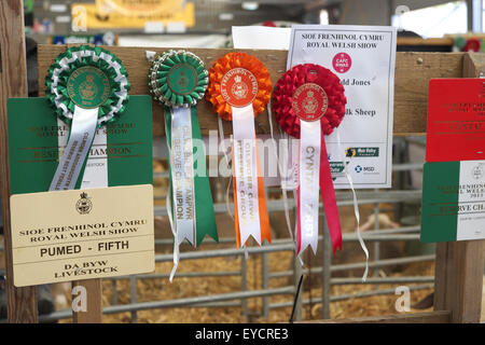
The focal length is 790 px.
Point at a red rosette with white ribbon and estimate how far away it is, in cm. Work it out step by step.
Location: (309, 124)
Edges: (305, 64), (316, 249)
Size in pixels = sqrt((316 - 305)**2 + (249 - 64)**2) = 185 px
Physical size ~ 34.0 cm
Distance = focal length * physical size / size in pixels = 790 * 34.0 / 185 = 145.2 cm
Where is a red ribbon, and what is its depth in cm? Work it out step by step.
Location: (327, 128)
Edges: (303, 66), (333, 251)
Size in pixels = sqrt((333 - 303)**2 + (251 - 66)**2) = 187 px
Physical size ~ 34.3 cm
Distance = focal length * physical size / size in pixels = 790 * 34.3 / 187 = 144.9 cm
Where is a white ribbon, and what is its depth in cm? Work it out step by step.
Location: (355, 206)
Edges: (337, 128), (366, 278)
Size in pixels = sqrt((366 - 337)**2 + (278 - 128)**2) = 153 px
Physical size ~ 27.7 cm
Distance = focal length * physical size / size in pixels = 790 * 27.7 / 153 = 143.0 cm
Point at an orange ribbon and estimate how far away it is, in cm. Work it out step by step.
Location: (227, 111)
Edges: (234, 53), (262, 240)
Size in pixels = sqrt((262 - 234)**2 + (240 - 53)**2) = 189 px
Physical size ~ 33.8 cm
Distance = focal length * physical size / size in pixels = 790 * 33.8 / 189 = 141.3 cm
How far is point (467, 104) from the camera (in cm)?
151.9
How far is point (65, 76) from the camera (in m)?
1.31
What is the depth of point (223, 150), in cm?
146.4
